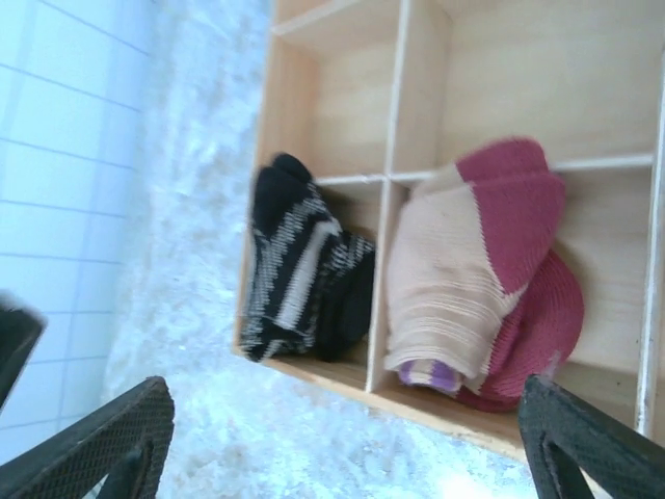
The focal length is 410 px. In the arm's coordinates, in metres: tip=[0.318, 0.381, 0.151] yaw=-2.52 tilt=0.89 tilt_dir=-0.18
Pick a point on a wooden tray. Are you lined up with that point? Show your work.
Wooden tray: pixel (400, 83)
Going straight down, the gripper lands at: (513, 354)
Offset right in the picture ≈ -0.040 m
Offset up in the picture ≈ 0.135 m
Picture right, in the arm's axes = (cos(yaw), sin(yaw)) = (cos(-2.52), sin(-2.52)) = (-0.813, -0.582)
Picture up, in the arm's axes = (-sin(yaw), cos(yaw)) = (0.582, -0.813)
Move = offset right * picture right + offset up * picture up = -0.040 * (-0.813, -0.582) + 0.135 * (0.582, -0.813) = (0.111, -0.086) m
Target = tip + move = (0.318, 0.381) + (0.111, -0.086) = (0.429, 0.295) m
Distance to move = sqrt(0.111^2 + (-0.086)^2) = 0.140 m
Lined up (within 0.02 m)? 0.140 >= 0.02, so no
